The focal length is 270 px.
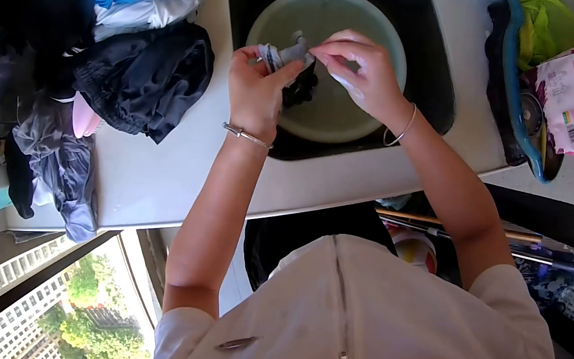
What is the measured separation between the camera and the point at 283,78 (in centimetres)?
28.1

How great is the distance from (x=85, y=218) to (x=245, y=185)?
0.326m

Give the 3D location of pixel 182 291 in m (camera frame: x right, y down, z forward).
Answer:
(-0.126, 0.137, 0.295)

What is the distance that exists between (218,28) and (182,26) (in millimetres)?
70

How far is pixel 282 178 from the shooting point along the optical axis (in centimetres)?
41.1

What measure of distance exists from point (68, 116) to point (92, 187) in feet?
0.429

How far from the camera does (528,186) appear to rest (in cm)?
46.5

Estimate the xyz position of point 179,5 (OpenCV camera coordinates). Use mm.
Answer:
(-147, -230, 292)

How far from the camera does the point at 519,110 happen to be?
0.298m

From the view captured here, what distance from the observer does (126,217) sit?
0.410 m

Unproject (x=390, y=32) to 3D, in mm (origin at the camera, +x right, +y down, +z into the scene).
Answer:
(211, -291, 464)

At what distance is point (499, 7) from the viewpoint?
0.330 meters

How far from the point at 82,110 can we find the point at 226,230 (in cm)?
30.2

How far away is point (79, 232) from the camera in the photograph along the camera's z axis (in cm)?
39.2

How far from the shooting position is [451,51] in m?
0.385

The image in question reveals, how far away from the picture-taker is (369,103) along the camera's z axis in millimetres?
286

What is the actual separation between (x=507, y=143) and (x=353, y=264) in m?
0.386
